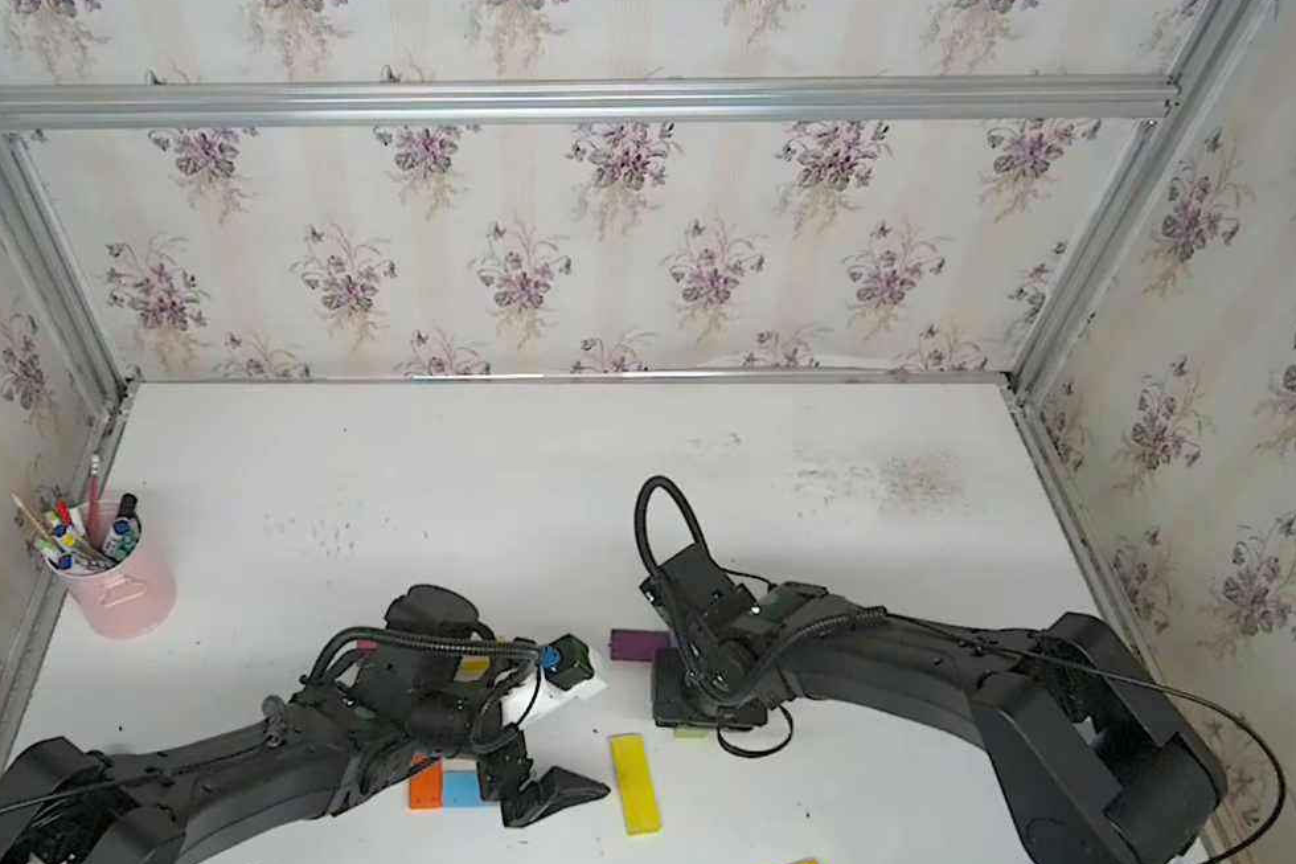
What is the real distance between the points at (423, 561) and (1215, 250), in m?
0.874
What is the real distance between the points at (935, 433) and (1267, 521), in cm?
36.2
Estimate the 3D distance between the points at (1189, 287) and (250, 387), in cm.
109.7
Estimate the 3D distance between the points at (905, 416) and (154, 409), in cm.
95.7
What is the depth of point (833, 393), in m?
1.246
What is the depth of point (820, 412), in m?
1.237
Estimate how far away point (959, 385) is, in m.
1.259
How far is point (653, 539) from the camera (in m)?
0.783
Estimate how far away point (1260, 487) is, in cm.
91.2
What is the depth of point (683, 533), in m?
0.869
